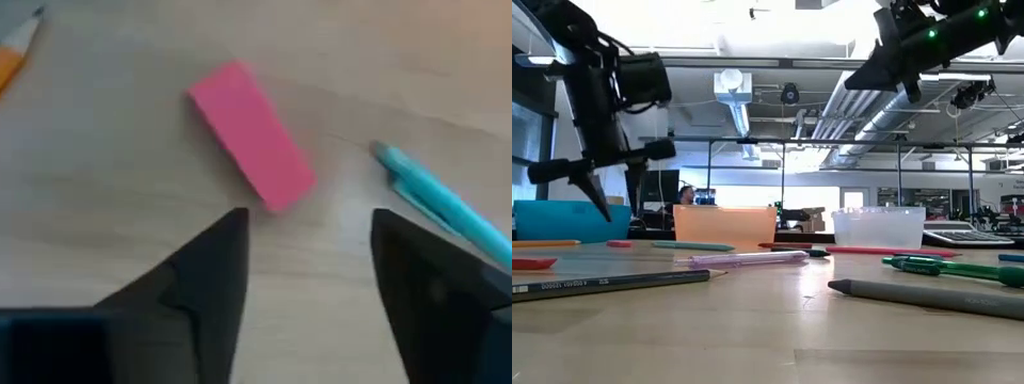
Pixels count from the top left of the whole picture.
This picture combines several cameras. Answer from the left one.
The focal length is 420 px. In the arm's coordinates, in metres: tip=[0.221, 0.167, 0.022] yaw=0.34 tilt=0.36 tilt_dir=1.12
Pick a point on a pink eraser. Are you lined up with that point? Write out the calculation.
Pink eraser: pixel (249, 135)
Where the gripper would land: (285, 205)
Error right in the picture ≈ -0.012 m
Error up in the picture ≈ 0.023 m
Picture right, in the arm's axes = (cos(yaw), sin(yaw)) = (cos(0.34), sin(0.34)) = (0.943, 0.333)
Picture up, in the arm's axes = (-sin(yaw), cos(yaw)) = (-0.333, 0.943)
Move = error right * picture right + error up * picture up = -0.012 * (0.943, 0.333) + 0.023 * (-0.333, 0.943) = (-0.019, 0.018) m
Goal = tip + move = (0.221, 0.167) + (-0.019, 0.018) = (0.202, 0.185) m
Length of the move = sqrt((-0.019)^2 + 0.018^2) = 0.026 m
Lined up (within 0.02 m)? 0.026 >= 0.02, so no
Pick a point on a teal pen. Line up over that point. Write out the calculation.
Teal pen: pixel (475, 231)
Where the gripper would land: (285, 205)
Error right in the picture ≈ 0.078 m
Error up in the picture ≈ -0.016 m
Picture right, in the arm's axes = (cos(yaw), sin(yaw)) = (cos(0.34), sin(0.34)) = (0.943, 0.333)
Picture up, in the arm's axes = (-sin(yaw), cos(yaw)) = (-0.333, 0.943)
Move = error right * picture right + error up * picture up = 0.078 * (0.943, 0.333) + (-0.016) * (-0.333, 0.943) = (0.079, 0.011) m
Goal = tip + move = (0.221, 0.167) + (0.079, 0.011) = (0.300, 0.178) m
Length of the move = sqrt(0.079^2 + 0.011^2) = 0.080 m
Already lined up (within 0.02 m)? 0.080 >= 0.02, so no
